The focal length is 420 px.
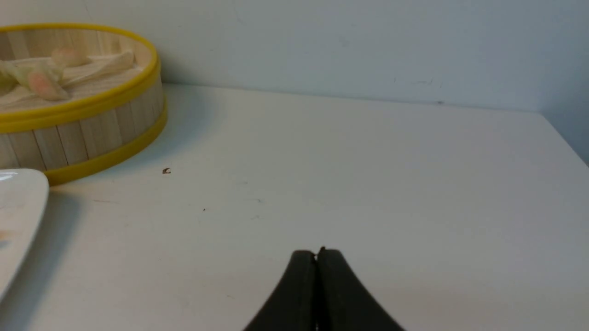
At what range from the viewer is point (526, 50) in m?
0.529

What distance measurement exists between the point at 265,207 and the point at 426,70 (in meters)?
0.312

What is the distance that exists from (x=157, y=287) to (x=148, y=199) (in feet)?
0.338

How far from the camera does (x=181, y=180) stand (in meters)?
0.404

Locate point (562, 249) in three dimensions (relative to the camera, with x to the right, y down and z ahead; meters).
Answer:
(0.223, 0.066, 0.361)

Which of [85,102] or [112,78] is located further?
[112,78]

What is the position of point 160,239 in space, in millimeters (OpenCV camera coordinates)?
(-115, 54, 338)

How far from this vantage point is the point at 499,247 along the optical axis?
358 mm

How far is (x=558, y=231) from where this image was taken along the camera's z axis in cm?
37.9

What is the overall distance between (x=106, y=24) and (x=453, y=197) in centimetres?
47.7

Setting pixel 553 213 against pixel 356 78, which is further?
pixel 356 78

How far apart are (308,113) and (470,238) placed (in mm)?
258

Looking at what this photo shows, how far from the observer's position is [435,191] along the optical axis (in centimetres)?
41.6

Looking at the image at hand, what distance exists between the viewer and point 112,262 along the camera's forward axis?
0.316 m

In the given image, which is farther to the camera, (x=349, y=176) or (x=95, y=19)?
(x=95, y=19)

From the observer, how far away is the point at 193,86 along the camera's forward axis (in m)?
0.579

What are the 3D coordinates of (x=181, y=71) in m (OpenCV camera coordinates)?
(-0.167, -0.141, 0.576)

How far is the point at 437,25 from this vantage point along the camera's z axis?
518 mm

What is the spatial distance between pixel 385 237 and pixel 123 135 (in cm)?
27.1

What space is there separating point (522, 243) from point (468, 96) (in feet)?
0.881

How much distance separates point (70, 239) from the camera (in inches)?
13.07

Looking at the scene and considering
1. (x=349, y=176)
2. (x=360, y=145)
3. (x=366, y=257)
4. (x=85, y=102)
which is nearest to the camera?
(x=366, y=257)

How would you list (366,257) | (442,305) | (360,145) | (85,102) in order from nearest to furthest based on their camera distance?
1. (442,305)
2. (366,257)
3. (85,102)
4. (360,145)
